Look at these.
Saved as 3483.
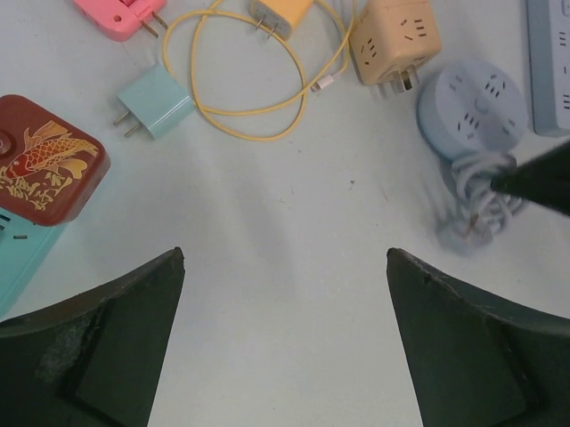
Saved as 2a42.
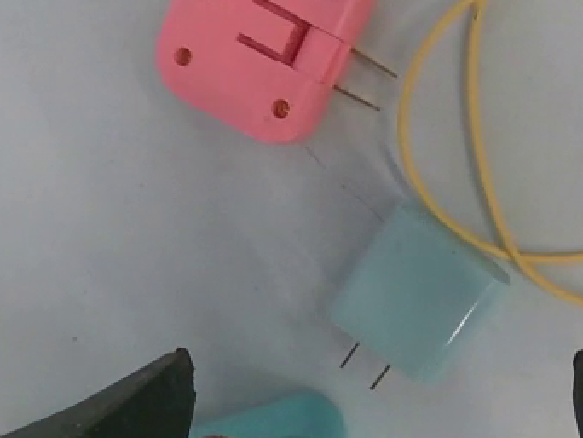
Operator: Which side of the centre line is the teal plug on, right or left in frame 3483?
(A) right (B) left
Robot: B
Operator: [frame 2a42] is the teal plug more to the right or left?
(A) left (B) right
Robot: B
